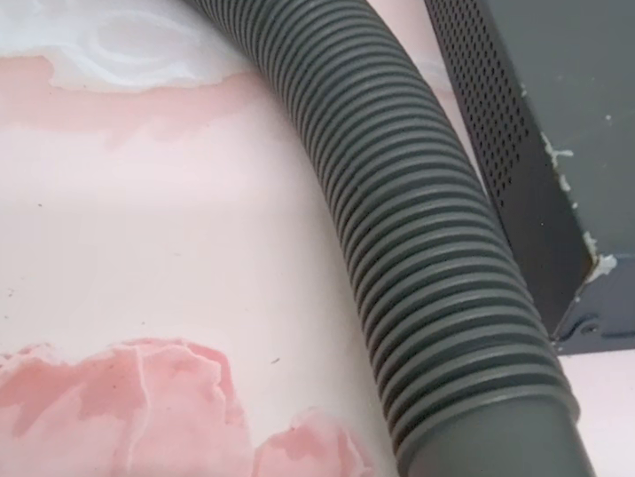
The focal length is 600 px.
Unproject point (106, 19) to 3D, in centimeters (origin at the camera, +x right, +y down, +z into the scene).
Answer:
(-8.4, -8.4, 28.4)

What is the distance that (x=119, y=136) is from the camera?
0.784 feet

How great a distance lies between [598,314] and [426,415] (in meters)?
0.073

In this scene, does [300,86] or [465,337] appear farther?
[300,86]

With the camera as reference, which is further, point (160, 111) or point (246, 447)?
point (160, 111)

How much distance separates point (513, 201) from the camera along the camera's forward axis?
20.3 centimetres

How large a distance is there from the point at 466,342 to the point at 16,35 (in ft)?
0.737

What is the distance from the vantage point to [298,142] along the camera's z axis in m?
0.242

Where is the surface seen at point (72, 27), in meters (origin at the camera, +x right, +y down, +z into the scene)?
(-0.096, -0.078, 0.278)

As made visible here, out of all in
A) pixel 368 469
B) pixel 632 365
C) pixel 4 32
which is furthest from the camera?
pixel 4 32

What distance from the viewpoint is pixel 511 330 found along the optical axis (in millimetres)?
135

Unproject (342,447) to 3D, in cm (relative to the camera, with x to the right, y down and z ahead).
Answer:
(0.8, 5.5, 16.3)

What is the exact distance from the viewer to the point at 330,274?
201 millimetres

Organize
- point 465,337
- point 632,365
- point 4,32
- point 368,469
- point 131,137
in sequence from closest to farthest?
1. point 465,337
2. point 368,469
3. point 632,365
4. point 131,137
5. point 4,32

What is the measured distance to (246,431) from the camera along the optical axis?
0.545 feet

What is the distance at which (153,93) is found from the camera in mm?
255

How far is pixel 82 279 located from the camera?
0.198 m

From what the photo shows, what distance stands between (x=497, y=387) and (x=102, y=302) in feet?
0.403

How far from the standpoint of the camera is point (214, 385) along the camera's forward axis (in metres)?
0.175

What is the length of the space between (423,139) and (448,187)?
19 millimetres

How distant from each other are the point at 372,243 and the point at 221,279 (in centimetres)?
5.6

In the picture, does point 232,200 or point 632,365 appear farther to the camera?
point 232,200

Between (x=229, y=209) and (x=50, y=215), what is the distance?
55 millimetres
